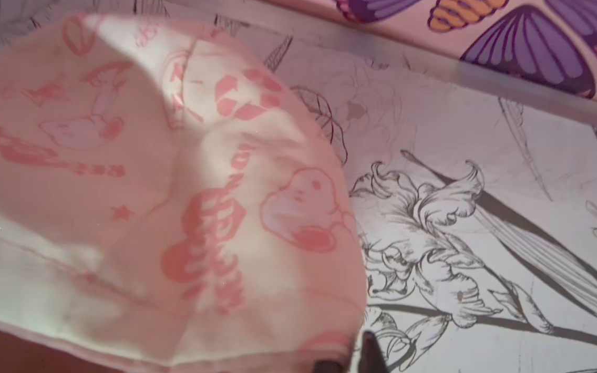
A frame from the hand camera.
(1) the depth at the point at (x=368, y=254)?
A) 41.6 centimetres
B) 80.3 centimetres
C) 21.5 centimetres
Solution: C
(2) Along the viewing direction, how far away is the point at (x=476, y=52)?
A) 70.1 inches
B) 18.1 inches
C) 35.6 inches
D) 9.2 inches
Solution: D
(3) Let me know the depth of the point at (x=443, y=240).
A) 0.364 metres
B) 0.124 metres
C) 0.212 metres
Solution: C
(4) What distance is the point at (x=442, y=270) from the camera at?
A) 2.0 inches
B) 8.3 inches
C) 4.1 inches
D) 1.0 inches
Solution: B
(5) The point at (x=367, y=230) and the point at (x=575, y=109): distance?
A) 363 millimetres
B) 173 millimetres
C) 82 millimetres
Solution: B
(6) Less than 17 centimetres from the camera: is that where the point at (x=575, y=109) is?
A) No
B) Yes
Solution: A
